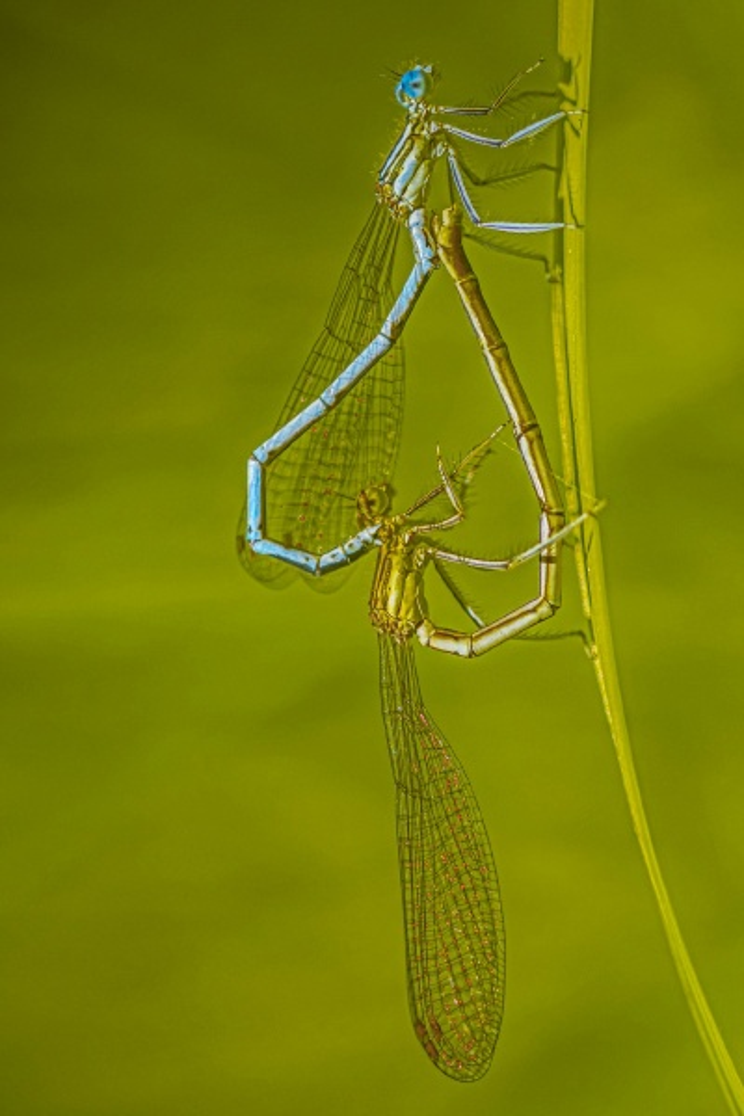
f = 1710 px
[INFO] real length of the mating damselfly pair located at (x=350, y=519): 0.051 meters
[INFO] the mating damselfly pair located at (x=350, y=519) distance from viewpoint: 0.093 meters
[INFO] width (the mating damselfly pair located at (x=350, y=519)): 0.017 meters
